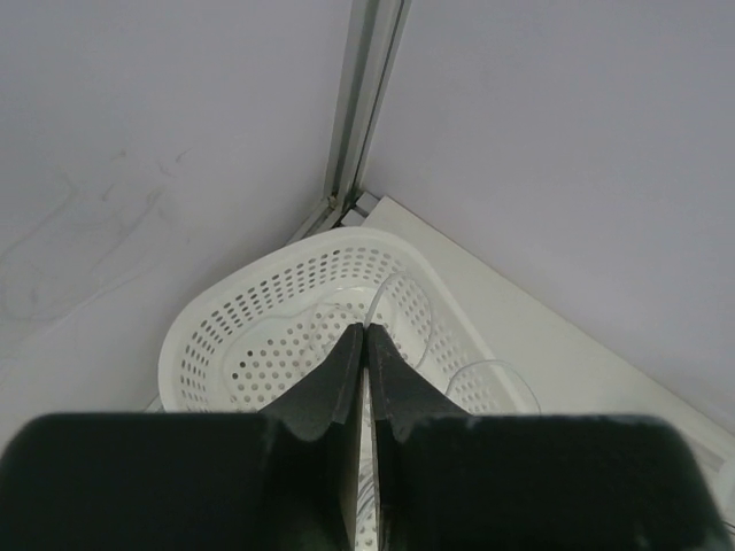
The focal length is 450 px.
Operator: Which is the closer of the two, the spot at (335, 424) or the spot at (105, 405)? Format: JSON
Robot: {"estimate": "spot at (335, 424)"}
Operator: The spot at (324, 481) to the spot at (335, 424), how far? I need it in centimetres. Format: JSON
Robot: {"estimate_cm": 2.0}
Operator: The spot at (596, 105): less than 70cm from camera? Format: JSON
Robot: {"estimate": true}
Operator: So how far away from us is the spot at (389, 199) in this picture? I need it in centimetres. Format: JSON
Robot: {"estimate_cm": 51.6}
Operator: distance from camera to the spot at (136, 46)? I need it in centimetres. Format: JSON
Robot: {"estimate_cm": 17.0}
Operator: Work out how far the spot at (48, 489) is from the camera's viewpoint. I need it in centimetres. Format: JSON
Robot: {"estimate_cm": 3.0}
